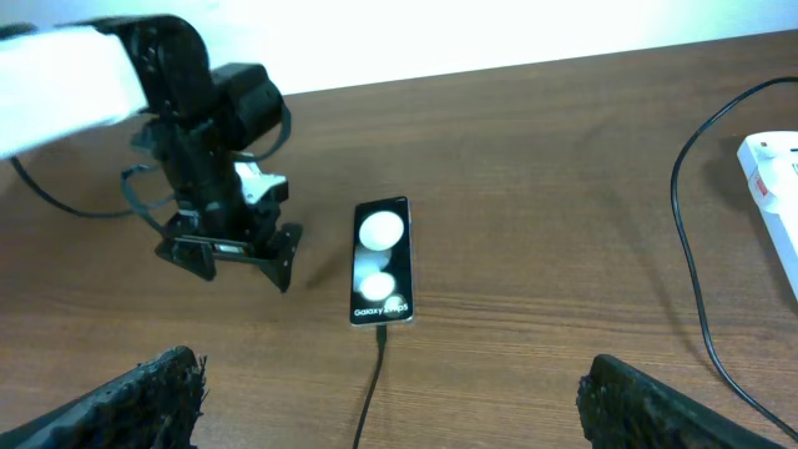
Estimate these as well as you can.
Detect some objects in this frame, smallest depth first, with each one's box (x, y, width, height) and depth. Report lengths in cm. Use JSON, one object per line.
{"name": "white power strip", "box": [738, 131, 60, 167], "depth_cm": 37.3}
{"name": "black charging cable", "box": [353, 324, 35, 125], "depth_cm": 42.8}
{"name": "black smartphone", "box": [350, 197, 64, 129], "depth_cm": 46.4}

